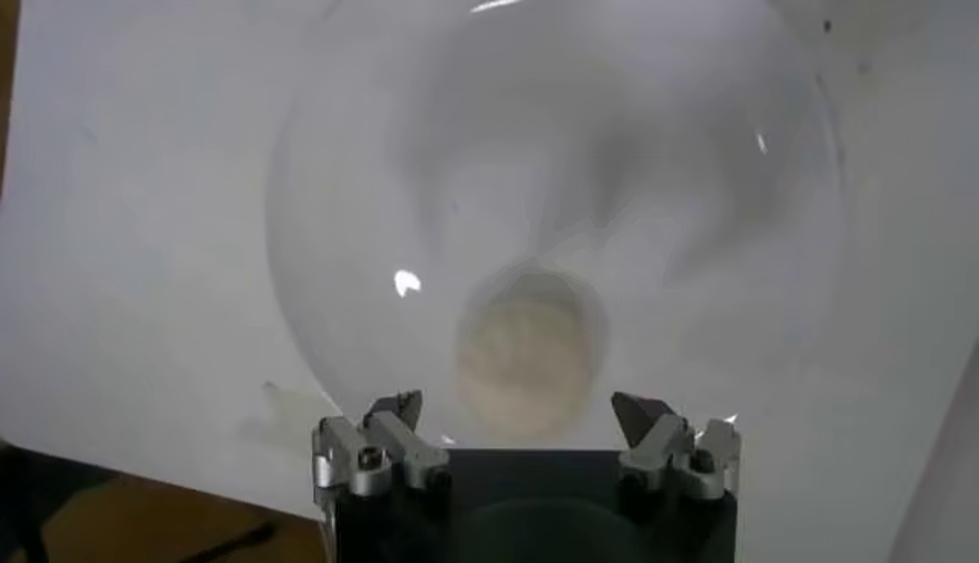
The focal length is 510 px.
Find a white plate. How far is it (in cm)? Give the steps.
Location: (589, 141)
Endpoints: (268, 224), (842, 224)
Apparent size = 842 - 268 = 574 px
Physical size: about 31.6 cm
Depth = focal length * physical size / apparent size = 510 * 31.6 / 574 = 28.1 cm
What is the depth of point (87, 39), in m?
0.29
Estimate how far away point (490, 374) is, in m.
0.31
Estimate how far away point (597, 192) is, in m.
0.29
